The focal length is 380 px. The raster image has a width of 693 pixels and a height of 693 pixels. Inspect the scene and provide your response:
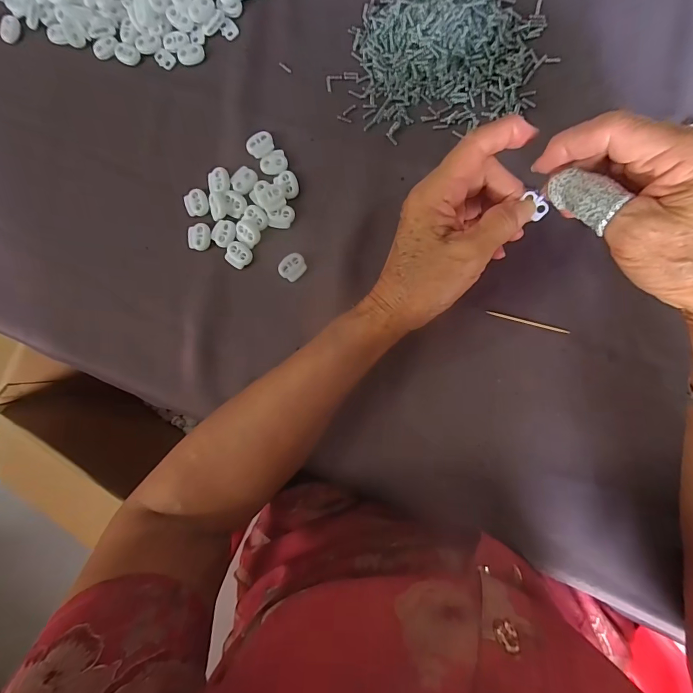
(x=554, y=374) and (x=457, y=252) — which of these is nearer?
(x=457, y=252)

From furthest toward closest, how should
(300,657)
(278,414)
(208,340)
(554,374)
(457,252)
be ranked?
(208,340), (554,374), (278,414), (457,252), (300,657)

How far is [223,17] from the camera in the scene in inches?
12.55

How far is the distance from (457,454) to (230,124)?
32.8cm

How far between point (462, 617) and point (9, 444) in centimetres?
78.6

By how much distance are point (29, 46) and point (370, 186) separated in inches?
13.23

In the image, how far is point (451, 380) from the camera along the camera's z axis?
299 millimetres

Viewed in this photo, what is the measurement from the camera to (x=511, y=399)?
0.29 meters

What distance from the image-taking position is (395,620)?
18.9 cm

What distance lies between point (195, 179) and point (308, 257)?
11.9 centimetres

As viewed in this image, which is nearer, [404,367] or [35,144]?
[404,367]

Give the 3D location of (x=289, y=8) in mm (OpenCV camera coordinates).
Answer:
(-47, -281, 318)

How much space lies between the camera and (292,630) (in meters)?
0.17

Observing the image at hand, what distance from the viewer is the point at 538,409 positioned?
11.38 inches

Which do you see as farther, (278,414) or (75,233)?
(75,233)

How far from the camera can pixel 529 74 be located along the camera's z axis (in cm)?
29.1

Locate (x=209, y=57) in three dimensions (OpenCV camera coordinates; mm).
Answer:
(-116, -246, 326)

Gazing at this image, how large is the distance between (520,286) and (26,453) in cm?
84.6

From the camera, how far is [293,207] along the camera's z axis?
311mm

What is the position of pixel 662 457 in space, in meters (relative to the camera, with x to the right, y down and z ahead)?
(0.223, 0.078, 0.269)

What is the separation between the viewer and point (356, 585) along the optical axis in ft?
0.67

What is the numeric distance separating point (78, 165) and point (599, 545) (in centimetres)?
52.2

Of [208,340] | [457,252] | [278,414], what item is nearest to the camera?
[457,252]
